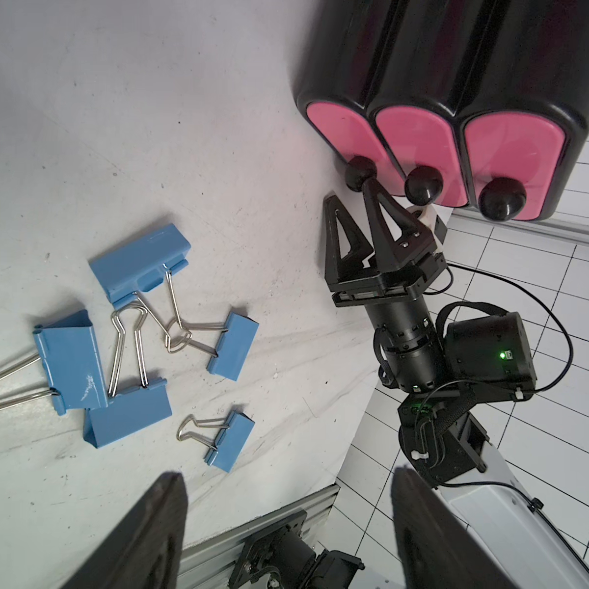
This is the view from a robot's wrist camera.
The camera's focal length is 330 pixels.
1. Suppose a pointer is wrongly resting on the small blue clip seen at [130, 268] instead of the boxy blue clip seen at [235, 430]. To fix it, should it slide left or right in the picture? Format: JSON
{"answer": "right"}
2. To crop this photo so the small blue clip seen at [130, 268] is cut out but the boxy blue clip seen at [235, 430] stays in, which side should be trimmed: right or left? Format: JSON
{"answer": "left"}
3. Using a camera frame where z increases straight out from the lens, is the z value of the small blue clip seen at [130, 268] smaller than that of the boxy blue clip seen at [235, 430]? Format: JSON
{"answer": "yes"}
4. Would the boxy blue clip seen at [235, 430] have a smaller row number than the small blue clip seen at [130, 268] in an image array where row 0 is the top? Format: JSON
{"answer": "no"}
